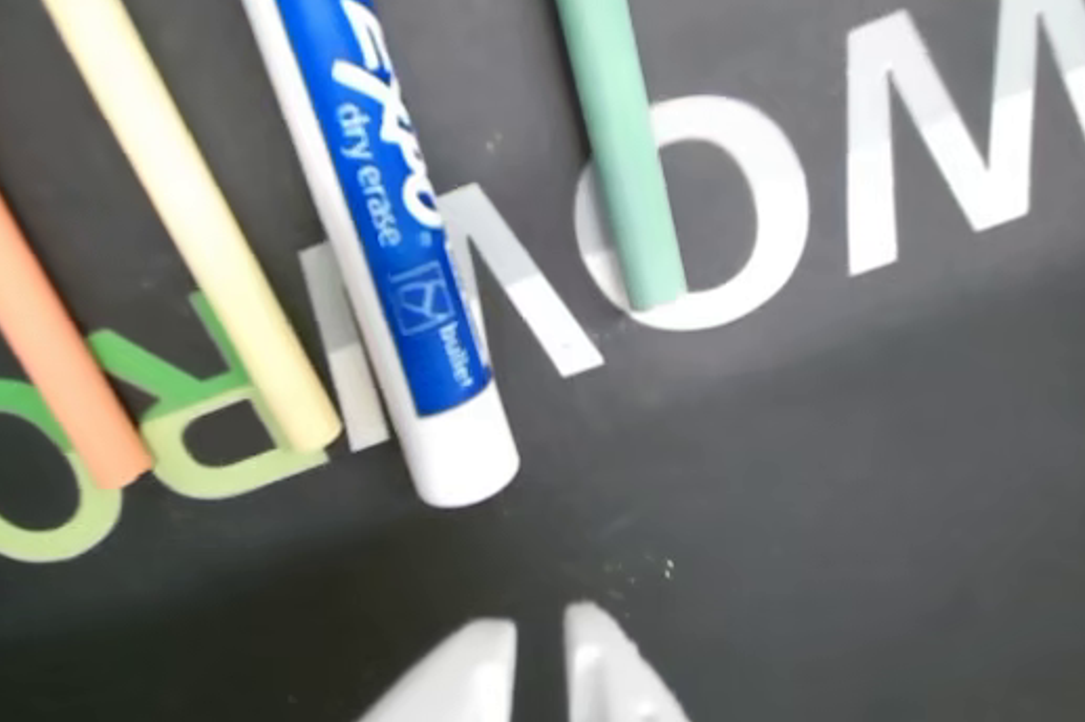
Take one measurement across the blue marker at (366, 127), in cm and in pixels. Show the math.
Actual size ≈ 1.6 cm
Endpoints: (297, 152), (408, 113)
Size in the image = sqrt((408 - 297)^2 + (152 - 113)^2) = 118 px
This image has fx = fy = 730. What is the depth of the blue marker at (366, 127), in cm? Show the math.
Distance from the camera = focal length * actual size / size in the image = 730 * 1.6 / 118 = 9.9 cm
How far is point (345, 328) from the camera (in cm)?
12.8
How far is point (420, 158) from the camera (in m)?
0.11
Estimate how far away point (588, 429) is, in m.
0.14
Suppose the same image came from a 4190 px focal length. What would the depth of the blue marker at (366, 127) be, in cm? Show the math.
Distance from the camera = focal length * actual size / size in the image = 4190 * 1.6 / 118 = 56.8 cm
